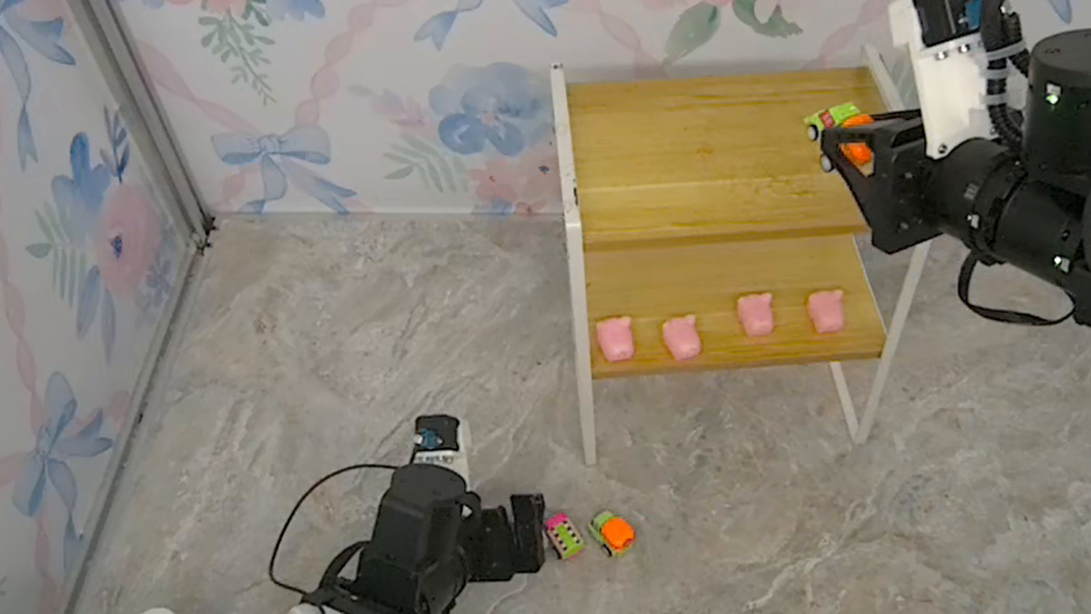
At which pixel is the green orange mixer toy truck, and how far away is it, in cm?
(615, 533), 93.3 cm
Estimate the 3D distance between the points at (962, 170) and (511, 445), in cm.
61.1
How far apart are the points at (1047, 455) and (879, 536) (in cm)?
21.1
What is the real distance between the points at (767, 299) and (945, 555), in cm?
31.1
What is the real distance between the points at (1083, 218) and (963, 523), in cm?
57.1
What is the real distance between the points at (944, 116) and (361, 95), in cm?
76.1
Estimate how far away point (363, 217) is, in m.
1.249
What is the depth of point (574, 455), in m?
1.011
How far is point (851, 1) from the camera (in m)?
1.026
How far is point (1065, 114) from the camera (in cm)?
44.7
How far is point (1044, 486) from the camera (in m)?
0.994
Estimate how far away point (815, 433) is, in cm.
103.1
